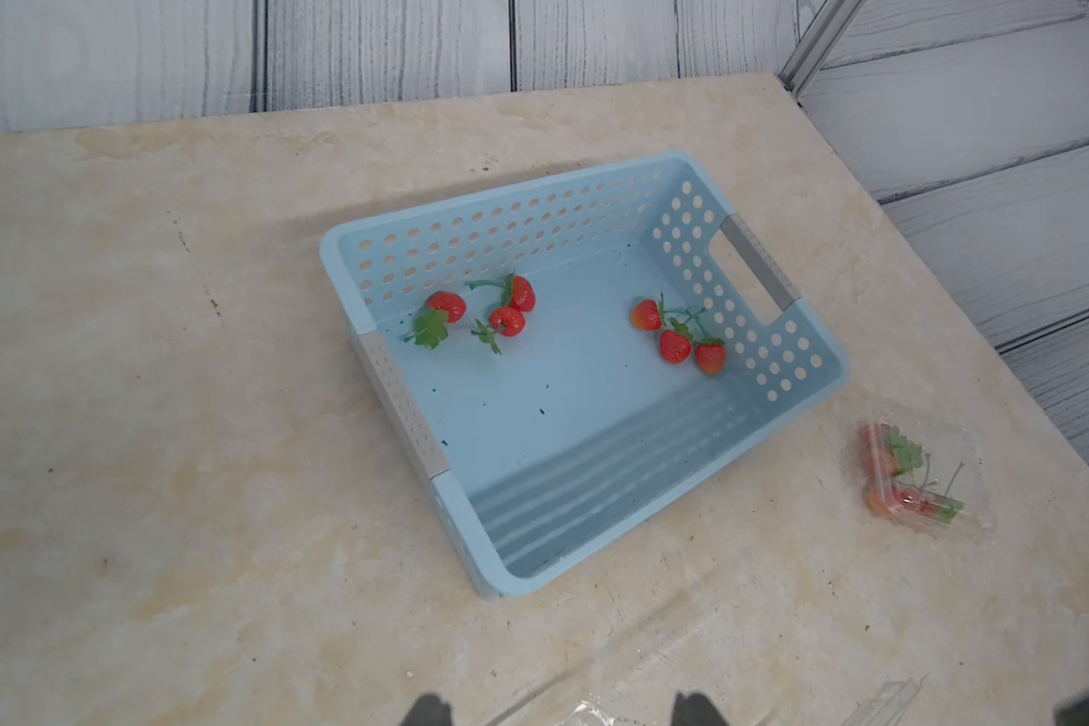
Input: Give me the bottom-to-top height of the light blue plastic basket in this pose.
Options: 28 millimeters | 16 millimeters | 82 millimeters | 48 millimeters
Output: 82 millimeters
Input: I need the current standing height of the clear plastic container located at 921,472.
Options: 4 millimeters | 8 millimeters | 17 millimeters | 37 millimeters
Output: 37 millimeters
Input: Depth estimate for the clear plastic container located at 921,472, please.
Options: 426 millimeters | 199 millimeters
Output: 426 millimeters
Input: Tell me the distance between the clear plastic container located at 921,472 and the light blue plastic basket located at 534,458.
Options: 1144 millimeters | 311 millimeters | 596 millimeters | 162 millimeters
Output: 311 millimeters
